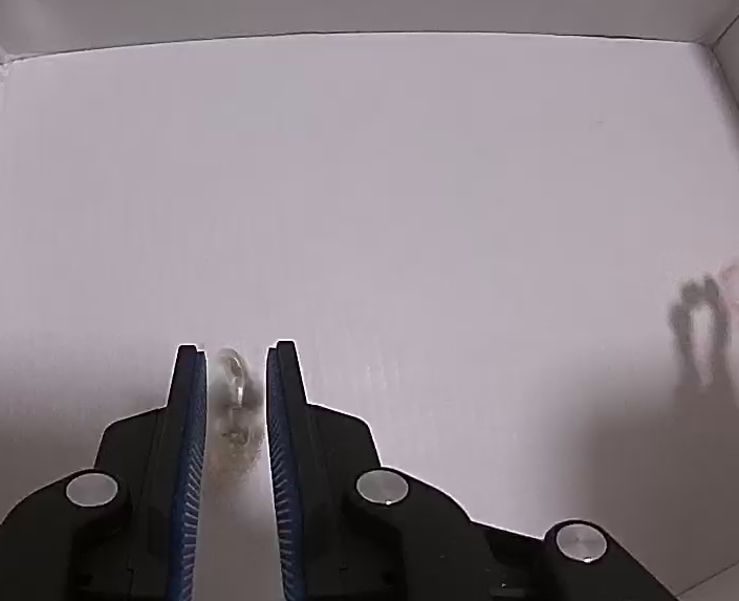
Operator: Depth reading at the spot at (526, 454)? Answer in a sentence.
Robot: The depth is 196 millimeters.
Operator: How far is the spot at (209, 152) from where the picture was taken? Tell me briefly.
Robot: Somewhere near 198 millimeters.
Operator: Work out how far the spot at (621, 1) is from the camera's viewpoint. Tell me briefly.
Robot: Close to 232 millimeters.
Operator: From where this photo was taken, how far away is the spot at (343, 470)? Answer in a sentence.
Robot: It's about 88 millimeters away.
